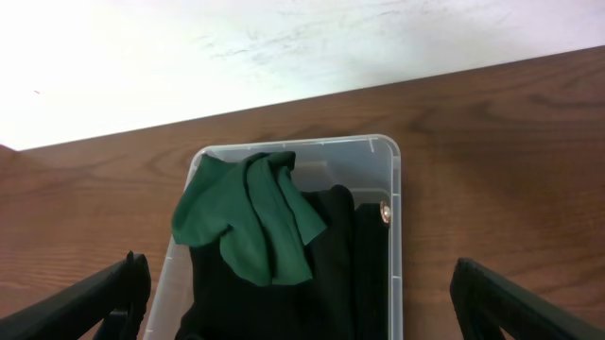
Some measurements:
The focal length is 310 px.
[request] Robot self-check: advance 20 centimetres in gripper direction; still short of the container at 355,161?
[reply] yep
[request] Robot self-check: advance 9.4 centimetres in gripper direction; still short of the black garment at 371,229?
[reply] yep
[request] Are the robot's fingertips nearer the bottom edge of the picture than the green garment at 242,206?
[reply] yep
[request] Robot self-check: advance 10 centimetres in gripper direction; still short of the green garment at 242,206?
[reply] yep
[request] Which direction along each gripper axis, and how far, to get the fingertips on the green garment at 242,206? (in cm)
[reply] left by 6.3 centimetres, down by 10.3 centimetres, forward by 21.1 centimetres
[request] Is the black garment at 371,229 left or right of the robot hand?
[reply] right
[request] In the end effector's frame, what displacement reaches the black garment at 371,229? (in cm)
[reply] right by 7.4 centimetres, down by 12.4 centimetres, forward by 19.9 centimetres
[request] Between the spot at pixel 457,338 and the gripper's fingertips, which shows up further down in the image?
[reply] the spot at pixel 457,338
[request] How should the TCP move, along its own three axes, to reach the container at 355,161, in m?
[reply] right by 0.070 metres, down by 0.085 metres, forward by 0.292 metres
